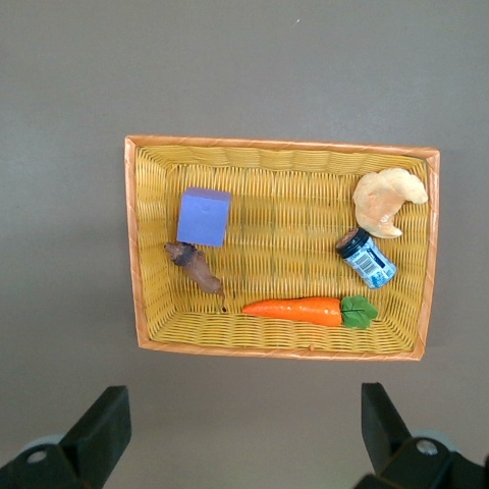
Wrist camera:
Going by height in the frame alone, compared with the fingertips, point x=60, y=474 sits lower.
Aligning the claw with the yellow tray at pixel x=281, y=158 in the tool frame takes 2.5 cm to the right and 13.2 cm up.
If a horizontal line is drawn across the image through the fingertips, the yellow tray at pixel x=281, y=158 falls above it.
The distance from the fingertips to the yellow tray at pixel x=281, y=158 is 38.6 cm.
